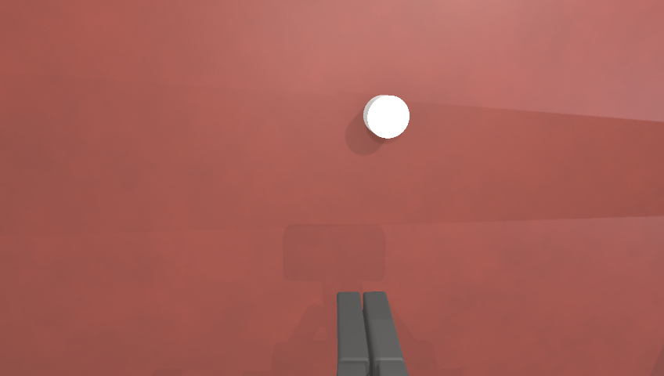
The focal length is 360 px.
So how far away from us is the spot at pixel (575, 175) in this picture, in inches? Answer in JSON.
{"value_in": 12.9}
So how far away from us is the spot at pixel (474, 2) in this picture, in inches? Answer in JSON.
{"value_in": 11.4}
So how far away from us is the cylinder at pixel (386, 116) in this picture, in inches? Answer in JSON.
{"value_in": 11.1}
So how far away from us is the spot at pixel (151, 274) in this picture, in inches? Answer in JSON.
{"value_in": 13.3}
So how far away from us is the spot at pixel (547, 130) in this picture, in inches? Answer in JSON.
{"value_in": 12.5}
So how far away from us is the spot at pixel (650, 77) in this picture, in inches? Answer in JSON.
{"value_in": 12.2}
